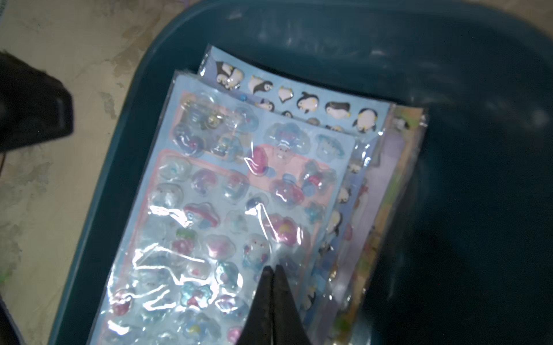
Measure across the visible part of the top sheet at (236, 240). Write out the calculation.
True size ≈ 10.4 cm
Edge pixels: (133, 206), (312, 265)
Apparent size = √((312 − 133)² + (265 − 206)²) = 188 px
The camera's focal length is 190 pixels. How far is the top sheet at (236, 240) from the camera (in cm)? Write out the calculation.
Distance = focal length × true size / apparent size = 190 × 10.4 / 188 = 10.5 cm
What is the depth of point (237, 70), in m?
0.107
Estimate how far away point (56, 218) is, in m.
0.210
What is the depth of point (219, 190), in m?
0.106
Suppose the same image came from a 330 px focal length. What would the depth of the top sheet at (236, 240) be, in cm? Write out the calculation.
Distance = focal length × true size / apparent size = 330 × 10.4 / 188 = 18.3 cm
